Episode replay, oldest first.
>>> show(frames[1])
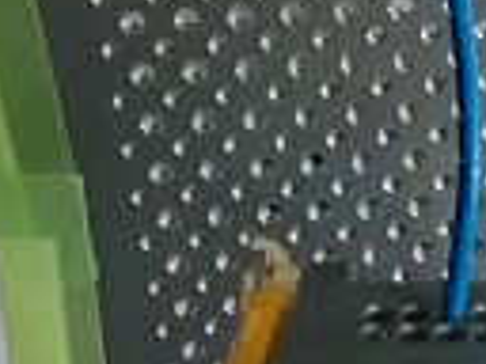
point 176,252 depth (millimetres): 474
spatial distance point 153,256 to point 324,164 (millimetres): 82
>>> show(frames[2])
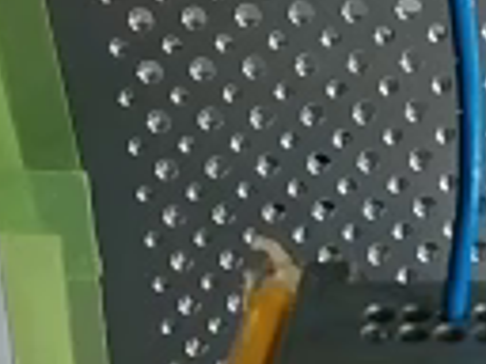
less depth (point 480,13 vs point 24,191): point 480,13
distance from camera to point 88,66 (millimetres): 451
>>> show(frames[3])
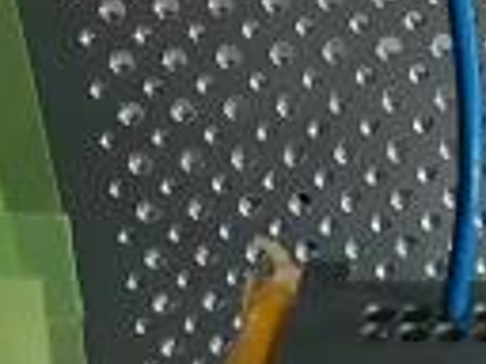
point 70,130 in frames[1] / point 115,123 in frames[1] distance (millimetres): 18
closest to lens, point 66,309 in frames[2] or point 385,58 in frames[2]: point 385,58 in frames[2]
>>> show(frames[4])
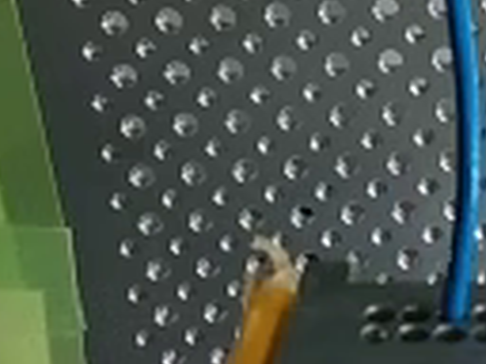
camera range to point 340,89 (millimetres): 427
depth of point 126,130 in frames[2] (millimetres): 458
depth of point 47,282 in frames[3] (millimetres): 483
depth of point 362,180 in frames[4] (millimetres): 438
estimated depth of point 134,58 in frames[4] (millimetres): 439
